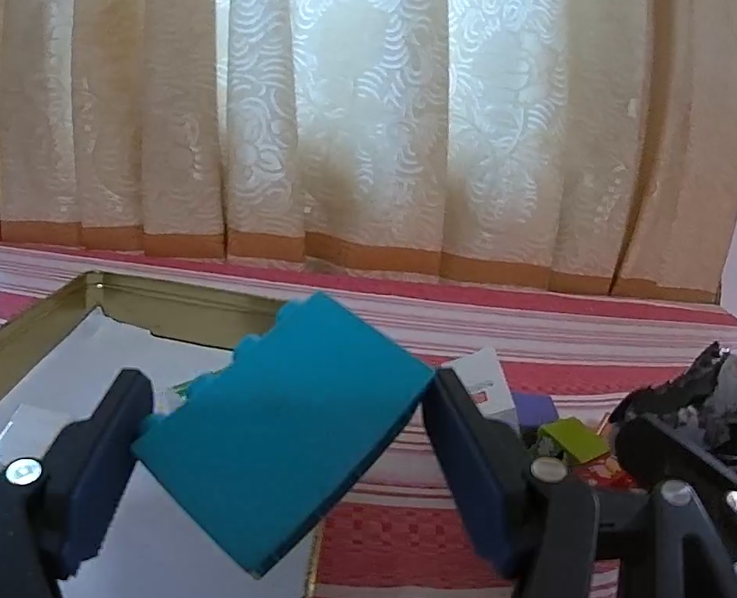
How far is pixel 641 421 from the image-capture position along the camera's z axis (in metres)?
0.121

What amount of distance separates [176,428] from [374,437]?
0.141ft

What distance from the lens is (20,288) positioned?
368 millimetres

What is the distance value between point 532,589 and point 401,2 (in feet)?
1.584

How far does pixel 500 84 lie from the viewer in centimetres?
47.1

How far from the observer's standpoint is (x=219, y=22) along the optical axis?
0.410 m

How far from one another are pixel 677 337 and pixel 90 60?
742mm

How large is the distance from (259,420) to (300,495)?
0.063 feet

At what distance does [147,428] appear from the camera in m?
0.095

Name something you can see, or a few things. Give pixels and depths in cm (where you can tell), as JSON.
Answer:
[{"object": "white card", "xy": [478, 375], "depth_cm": 30.4}, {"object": "teal block", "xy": [292, 429], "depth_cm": 9.9}, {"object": "bowl", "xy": [703, 390]}]

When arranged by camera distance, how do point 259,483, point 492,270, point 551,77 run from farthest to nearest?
point 492,270
point 551,77
point 259,483

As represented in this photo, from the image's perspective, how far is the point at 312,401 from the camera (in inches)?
4.09

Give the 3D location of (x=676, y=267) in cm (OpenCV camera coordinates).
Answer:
(46.9, -3.3, 60.5)

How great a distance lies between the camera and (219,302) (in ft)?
1.057

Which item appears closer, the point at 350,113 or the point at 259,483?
the point at 259,483

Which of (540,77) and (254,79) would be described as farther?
(540,77)

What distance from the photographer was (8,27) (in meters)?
0.352

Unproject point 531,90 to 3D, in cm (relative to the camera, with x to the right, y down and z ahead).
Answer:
(18.8, -22.2, 46.6)
